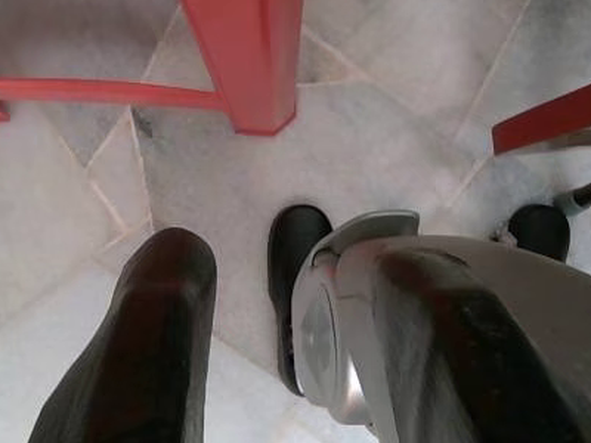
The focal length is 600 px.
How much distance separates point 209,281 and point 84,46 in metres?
0.571

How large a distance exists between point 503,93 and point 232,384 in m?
0.417

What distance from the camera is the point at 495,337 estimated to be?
7.0 centimetres

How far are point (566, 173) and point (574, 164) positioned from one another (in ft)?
0.040

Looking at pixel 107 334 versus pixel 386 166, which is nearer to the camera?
pixel 107 334

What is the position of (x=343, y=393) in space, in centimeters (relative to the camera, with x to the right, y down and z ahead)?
(2.2, 8.0, 28.2)

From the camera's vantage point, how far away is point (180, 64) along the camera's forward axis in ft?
1.999

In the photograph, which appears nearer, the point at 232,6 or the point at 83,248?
the point at 232,6

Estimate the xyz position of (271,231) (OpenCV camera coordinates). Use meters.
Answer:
(-0.027, 0.010, 0.630)

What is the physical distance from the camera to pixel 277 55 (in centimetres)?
37.9

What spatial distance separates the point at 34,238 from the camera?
2.005 ft

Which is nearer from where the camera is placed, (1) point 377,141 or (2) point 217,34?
(2) point 217,34

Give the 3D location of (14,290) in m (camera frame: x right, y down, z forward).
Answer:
(-0.296, 0.072, 0.612)

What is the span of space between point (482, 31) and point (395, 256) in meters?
0.604

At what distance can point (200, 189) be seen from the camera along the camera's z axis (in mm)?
624

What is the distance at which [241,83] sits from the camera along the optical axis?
42.7cm

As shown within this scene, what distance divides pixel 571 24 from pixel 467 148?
6.58 inches

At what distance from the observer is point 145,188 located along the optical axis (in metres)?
0.618

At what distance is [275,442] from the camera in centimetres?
63.5

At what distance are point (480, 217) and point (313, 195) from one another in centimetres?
17.9

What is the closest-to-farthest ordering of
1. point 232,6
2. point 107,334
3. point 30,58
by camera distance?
point 107,334
point 232,6
point 30,58

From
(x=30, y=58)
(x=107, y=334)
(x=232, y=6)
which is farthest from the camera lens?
(x=30, y=58)

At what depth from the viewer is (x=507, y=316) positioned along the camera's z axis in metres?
0.076
